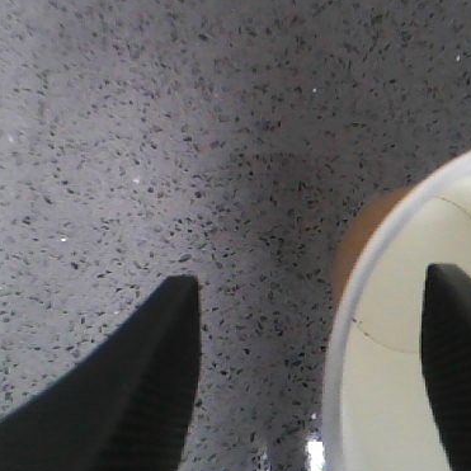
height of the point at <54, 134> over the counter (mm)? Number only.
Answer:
0
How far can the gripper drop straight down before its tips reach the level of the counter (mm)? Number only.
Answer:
112
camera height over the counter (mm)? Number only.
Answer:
233
